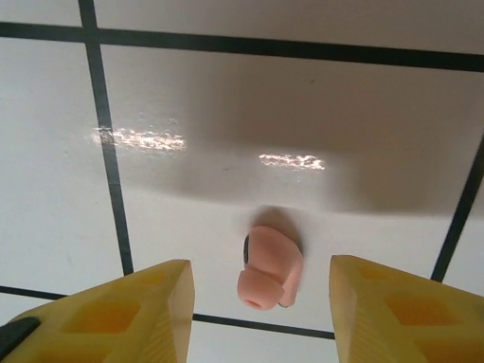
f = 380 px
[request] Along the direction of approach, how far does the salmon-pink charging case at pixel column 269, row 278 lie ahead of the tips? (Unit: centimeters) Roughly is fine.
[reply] 1 centimeter.
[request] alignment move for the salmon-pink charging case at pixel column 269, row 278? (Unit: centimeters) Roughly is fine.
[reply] 0 centimeters to the right, then 1 centimeter down.
